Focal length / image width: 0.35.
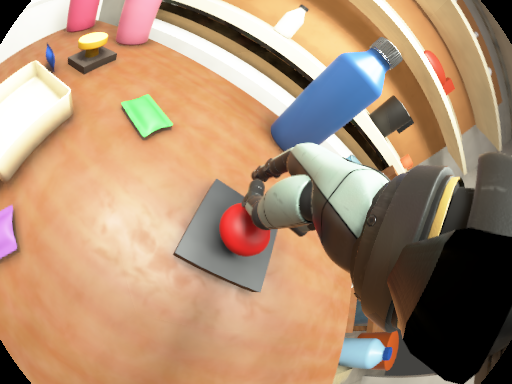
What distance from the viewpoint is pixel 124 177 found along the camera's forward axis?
17.8 centimetres

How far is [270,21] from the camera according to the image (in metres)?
0.911

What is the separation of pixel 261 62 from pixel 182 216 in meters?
0.899

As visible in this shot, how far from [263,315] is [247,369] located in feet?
0.272

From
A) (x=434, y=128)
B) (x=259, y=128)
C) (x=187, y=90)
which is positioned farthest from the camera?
(x=434, y=128)

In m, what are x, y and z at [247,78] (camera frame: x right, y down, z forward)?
(-0.038, -0.508, 0.685)

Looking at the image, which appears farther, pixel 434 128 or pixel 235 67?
pixel 434 128

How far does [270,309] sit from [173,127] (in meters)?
0.306

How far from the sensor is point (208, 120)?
0.980 ft

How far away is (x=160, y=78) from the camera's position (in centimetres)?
27.9

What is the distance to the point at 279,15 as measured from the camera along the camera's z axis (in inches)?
33.71

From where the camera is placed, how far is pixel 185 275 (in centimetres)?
17.3

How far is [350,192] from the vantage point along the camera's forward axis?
62mm

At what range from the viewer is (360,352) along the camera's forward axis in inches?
28.60

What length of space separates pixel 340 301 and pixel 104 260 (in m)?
0.388

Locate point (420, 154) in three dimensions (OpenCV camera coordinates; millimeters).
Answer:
(1708, -389, 1258)

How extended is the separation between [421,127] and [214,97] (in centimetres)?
184.5

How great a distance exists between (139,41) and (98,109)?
290 millimetres

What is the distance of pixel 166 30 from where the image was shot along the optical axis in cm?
56.1

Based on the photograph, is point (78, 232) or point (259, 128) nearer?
point (78, 232)

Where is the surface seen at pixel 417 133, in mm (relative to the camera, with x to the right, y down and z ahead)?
(1542, -559, 1136)

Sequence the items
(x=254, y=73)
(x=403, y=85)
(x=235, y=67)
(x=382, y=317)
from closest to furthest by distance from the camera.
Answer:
(x=382, y=317) → (x=235, y=67) → (x=254, y=73) → (x=403, y=85)

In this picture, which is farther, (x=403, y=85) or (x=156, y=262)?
(x=403, y=85)
